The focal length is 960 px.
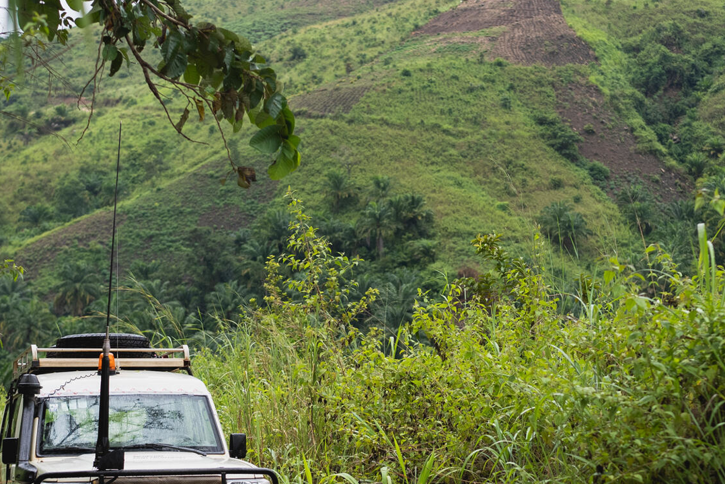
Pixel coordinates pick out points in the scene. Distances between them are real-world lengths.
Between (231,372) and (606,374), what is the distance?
18.9ft

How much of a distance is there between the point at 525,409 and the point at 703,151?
72.1m

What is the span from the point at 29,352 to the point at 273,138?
16.0 feet

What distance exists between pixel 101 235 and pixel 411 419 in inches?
2658

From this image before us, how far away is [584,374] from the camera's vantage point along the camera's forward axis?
5.59 metres

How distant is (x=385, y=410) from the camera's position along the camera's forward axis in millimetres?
7975

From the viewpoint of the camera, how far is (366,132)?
7895 centimetres

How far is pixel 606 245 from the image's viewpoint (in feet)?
26.7

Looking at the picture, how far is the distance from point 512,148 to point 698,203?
73959 mm

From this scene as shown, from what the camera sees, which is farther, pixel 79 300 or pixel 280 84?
pixel 79 300

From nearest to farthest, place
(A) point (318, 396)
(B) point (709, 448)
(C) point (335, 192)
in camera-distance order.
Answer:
(B) point (709, 448) → (A) point (318, 396) → (C) point (335, 192)

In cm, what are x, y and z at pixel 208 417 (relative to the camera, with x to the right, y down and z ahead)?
(-119, 137, 752)

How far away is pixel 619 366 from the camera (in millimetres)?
5144

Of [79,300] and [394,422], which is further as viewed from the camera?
[79,300]

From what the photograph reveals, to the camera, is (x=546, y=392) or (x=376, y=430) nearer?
(x=546, y=392)

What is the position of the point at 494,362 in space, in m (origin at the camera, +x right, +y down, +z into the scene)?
(0.99, 0.91, 7.12)

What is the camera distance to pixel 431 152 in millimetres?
77415

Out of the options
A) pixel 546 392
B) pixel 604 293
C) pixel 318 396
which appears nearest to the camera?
pixel 546 392

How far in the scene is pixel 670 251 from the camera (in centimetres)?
596

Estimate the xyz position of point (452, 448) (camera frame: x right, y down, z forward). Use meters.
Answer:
(0.68, 1.56, 7.12)

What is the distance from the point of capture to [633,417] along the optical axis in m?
4.52

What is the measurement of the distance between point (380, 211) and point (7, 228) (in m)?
35.2

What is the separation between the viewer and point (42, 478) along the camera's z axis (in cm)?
601
